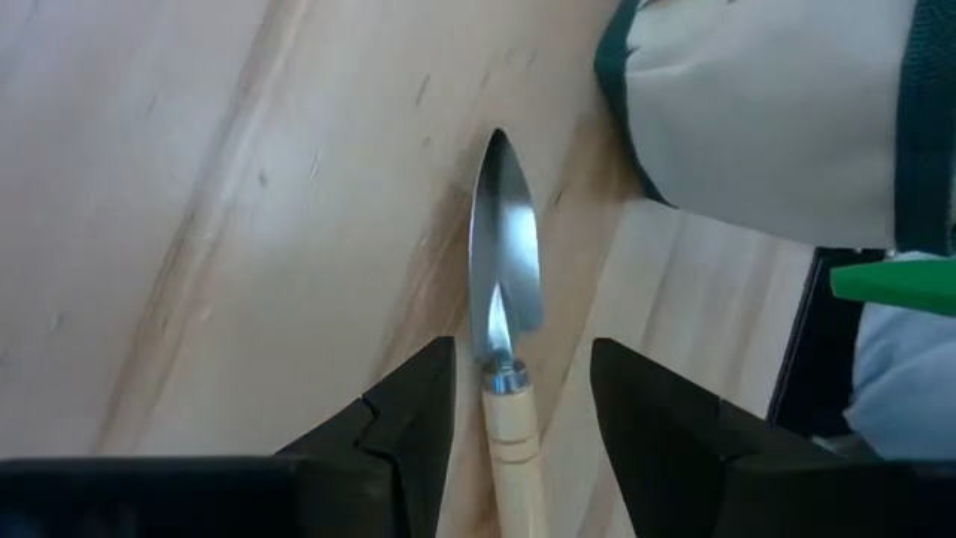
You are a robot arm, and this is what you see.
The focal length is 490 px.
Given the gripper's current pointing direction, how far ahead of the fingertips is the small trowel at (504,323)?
roughly 1.7 in
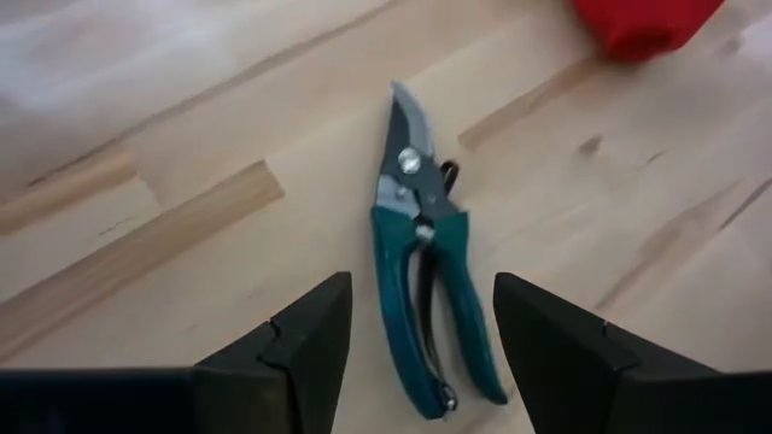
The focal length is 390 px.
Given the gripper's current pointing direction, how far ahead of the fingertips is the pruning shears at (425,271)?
roughly 2.9 in
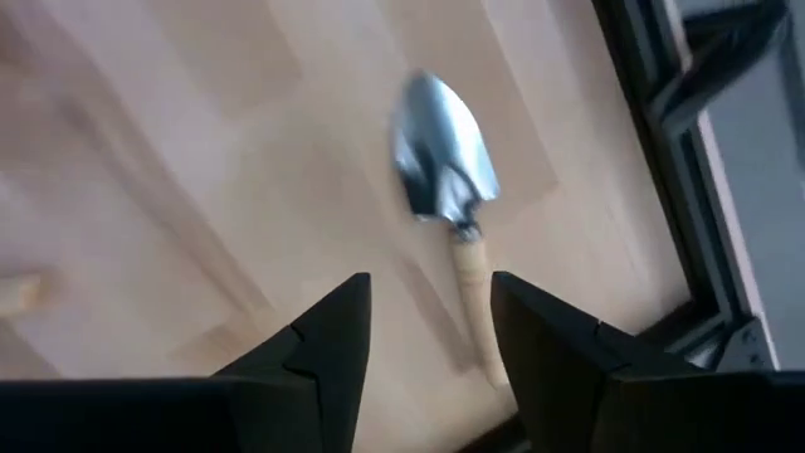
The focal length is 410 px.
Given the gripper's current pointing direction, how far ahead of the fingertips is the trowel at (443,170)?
roughly 4.3 in
